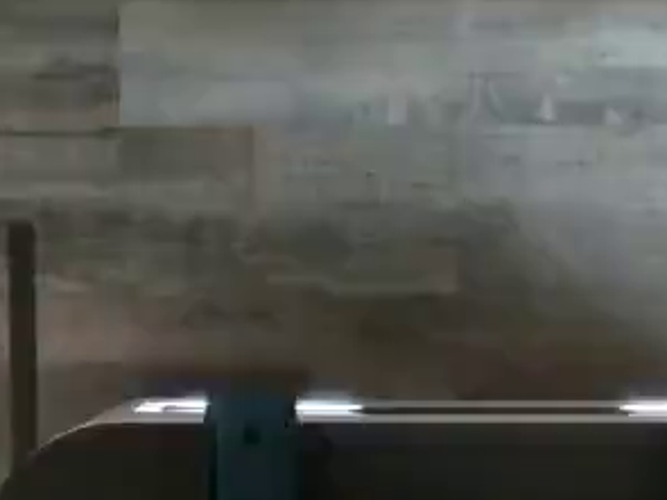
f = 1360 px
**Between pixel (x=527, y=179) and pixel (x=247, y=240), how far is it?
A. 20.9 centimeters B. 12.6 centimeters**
A

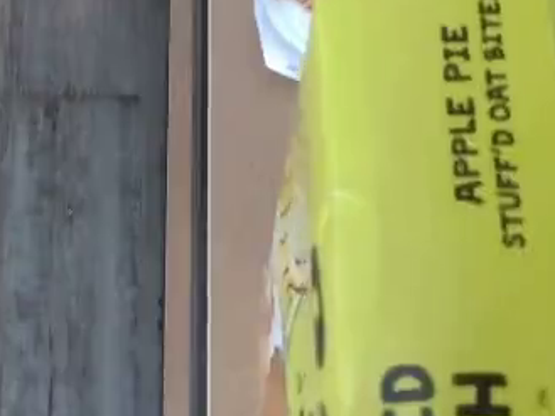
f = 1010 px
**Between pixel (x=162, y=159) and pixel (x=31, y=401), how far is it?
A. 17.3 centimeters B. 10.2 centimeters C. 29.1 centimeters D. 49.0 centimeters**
C

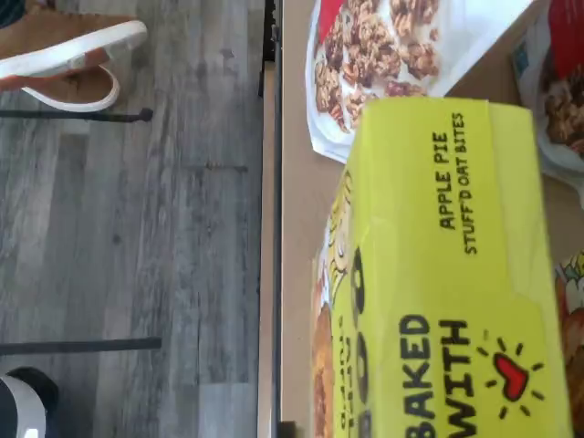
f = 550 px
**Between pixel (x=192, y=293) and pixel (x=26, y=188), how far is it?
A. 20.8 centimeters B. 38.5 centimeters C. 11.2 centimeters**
B

